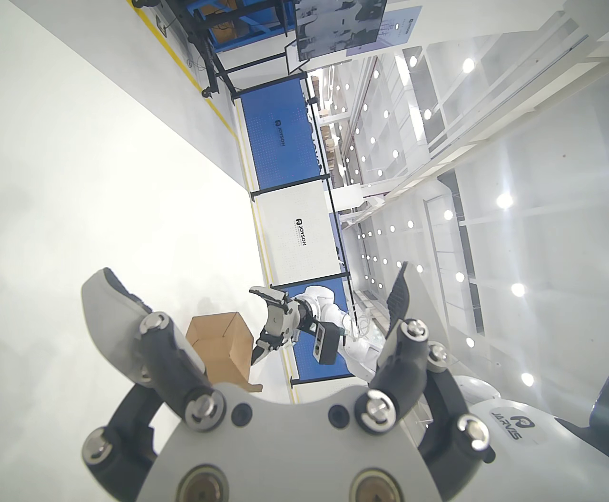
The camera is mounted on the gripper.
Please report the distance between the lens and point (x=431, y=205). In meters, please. 5.11 metres.
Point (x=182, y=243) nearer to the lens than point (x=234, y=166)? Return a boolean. True
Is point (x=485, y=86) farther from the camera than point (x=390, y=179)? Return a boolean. False
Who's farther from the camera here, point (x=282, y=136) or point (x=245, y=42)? Point (x=282, y=136).
